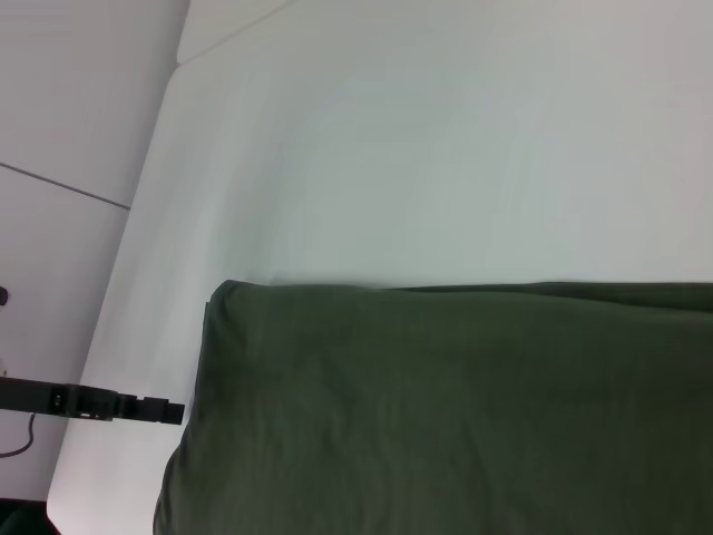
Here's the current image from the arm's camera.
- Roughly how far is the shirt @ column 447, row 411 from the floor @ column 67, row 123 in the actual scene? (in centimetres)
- roughly 73.3 cm
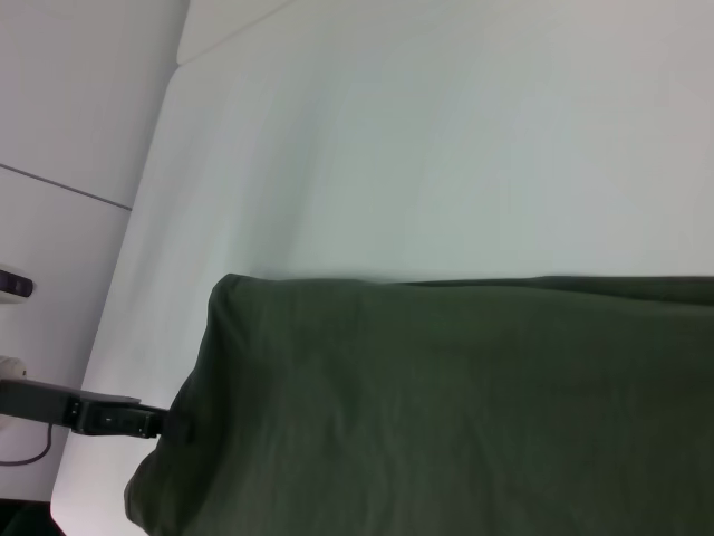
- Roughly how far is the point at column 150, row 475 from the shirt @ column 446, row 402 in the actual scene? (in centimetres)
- roughly 28.9 cm
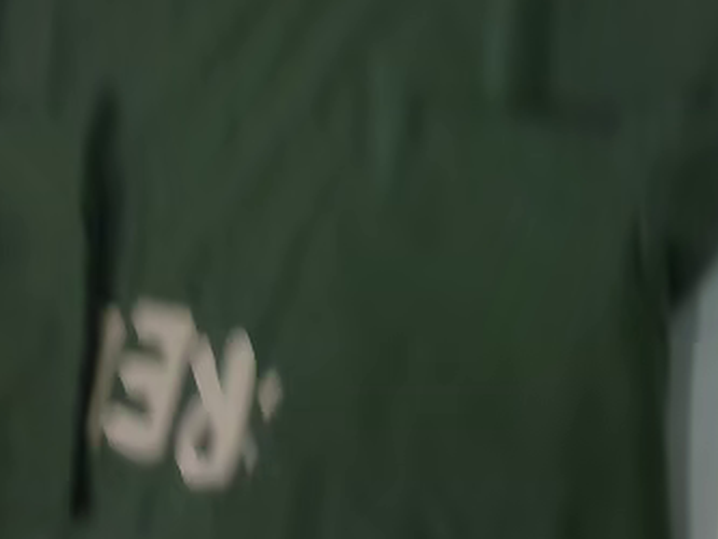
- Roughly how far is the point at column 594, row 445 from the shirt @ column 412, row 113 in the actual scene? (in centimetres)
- roughly 13.1 cm
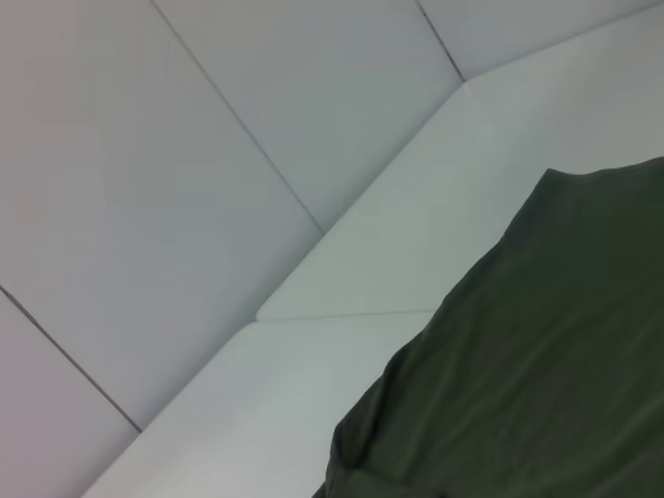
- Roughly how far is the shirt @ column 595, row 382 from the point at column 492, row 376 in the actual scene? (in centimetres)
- roughly 9.1 cm
